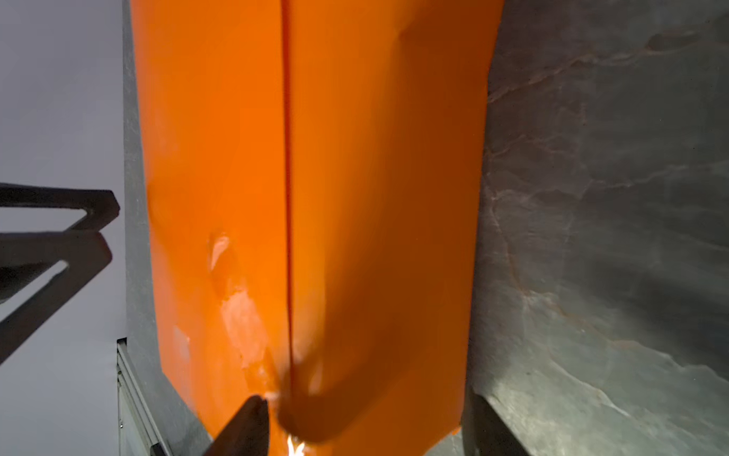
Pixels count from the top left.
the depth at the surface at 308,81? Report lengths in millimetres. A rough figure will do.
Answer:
80mm
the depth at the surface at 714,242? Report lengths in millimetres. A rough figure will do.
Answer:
94mm
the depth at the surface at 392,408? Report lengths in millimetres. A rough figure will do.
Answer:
112mm
